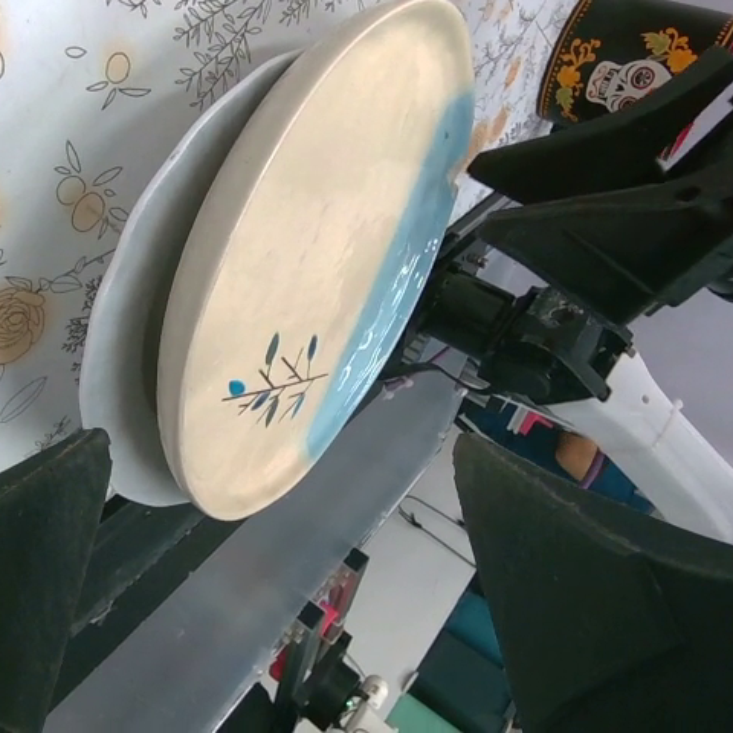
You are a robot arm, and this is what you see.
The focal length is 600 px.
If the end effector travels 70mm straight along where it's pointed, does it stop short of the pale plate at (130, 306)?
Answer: No.
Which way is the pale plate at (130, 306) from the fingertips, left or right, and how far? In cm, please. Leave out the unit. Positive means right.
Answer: -4
